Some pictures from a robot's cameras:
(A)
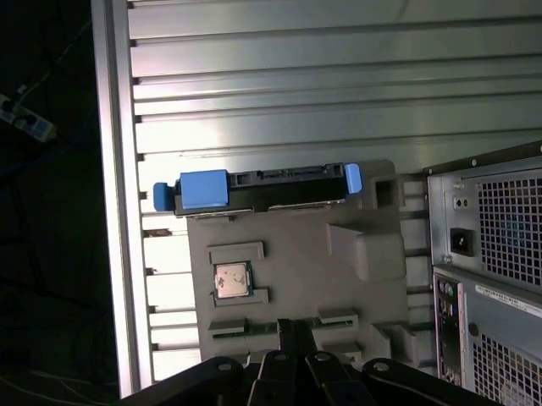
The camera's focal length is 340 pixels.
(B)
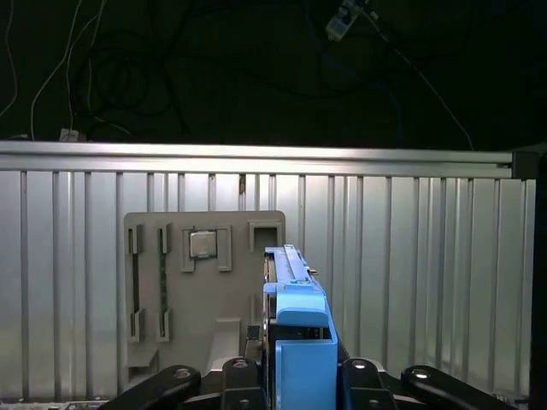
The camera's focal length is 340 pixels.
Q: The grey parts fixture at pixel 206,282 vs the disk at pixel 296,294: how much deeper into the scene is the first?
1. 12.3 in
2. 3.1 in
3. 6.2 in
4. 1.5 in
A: 1
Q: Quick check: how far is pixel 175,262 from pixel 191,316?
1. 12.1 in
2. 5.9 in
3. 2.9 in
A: 3
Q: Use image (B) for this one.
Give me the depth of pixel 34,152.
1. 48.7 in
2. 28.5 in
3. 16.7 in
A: 3
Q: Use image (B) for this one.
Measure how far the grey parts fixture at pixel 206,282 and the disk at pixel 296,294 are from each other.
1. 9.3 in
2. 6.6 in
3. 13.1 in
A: 3
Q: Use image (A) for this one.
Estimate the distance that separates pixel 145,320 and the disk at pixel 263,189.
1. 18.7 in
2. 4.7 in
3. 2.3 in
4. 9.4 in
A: 4
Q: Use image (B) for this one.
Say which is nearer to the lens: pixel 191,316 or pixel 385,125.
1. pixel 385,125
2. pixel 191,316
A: 2
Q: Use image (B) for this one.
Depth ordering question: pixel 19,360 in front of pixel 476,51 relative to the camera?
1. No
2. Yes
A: 2
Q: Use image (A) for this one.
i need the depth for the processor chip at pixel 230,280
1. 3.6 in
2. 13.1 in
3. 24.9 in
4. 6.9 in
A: 2
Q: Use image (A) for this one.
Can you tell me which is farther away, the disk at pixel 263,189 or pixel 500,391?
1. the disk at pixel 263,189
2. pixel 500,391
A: 2
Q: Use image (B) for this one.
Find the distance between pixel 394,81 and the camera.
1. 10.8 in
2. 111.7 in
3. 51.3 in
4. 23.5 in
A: 3
